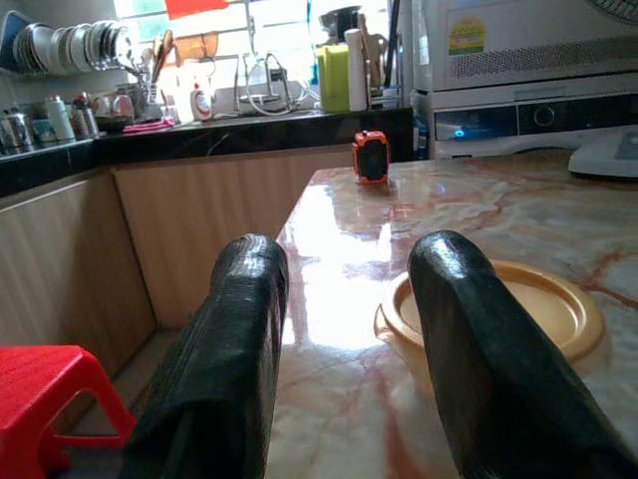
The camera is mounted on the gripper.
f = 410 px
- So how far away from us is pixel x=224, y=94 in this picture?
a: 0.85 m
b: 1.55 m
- b
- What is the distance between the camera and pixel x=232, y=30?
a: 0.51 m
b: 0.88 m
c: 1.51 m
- c
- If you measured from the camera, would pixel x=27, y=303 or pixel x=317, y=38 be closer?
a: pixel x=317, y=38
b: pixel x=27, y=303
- b
